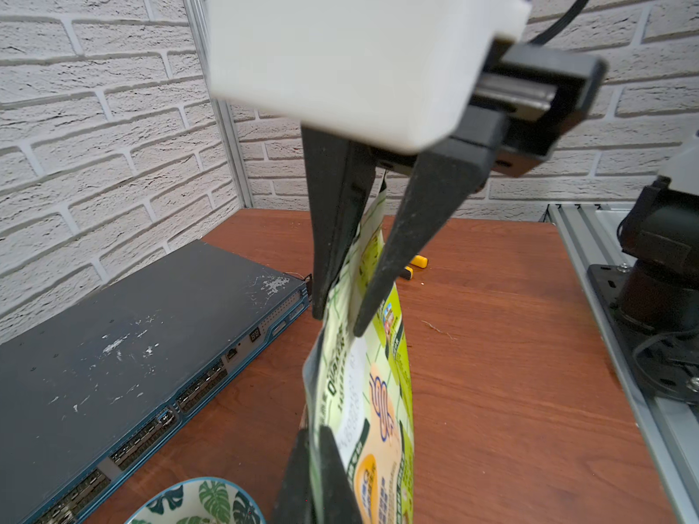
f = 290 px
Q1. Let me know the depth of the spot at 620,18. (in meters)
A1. Approximately 0.481 meters.

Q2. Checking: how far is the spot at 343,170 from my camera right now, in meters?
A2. The camera is 0.112 meters from the spot at 343,170.

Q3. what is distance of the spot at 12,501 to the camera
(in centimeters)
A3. 20.2 centimeters from the camera.

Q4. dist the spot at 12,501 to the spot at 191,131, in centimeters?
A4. 63.3 centimeters or so.

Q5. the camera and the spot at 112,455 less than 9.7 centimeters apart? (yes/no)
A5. No.

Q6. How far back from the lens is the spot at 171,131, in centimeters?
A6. The camera is 58.7 centimeters from the spot at 171,131.

